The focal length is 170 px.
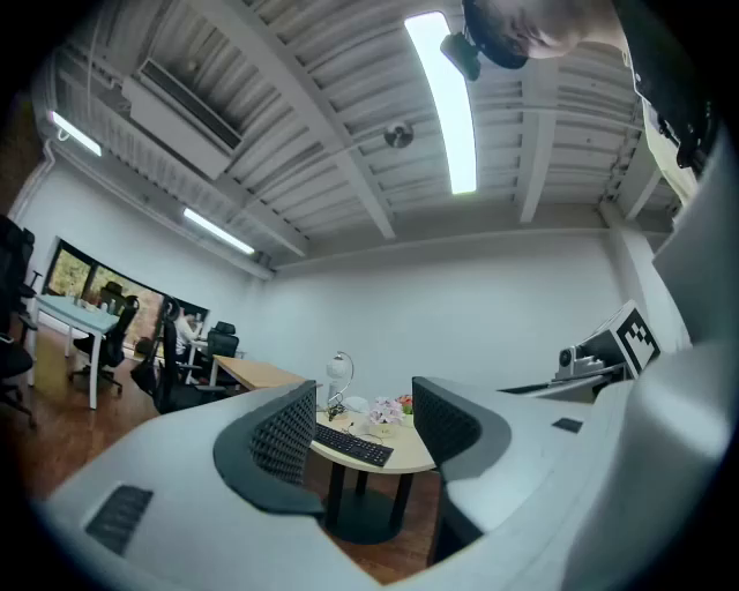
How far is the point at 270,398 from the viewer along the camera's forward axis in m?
0.065

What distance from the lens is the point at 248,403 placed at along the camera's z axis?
0.189 ft

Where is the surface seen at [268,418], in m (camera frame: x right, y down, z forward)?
(-0.038, 0.046, 0.052)

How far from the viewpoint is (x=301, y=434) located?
0.070 m

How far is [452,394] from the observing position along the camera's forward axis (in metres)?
0.062

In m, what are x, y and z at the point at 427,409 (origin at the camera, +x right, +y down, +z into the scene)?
(0.028, 0.055, 0.073)

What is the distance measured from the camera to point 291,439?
0.062 metres

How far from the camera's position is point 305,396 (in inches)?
3.04

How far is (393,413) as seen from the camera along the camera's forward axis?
0.681 metres

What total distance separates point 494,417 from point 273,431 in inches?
3.13

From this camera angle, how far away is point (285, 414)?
0.062 metres

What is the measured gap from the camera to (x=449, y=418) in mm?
56

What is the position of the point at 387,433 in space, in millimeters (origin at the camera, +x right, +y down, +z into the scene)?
(85, 639, 682)
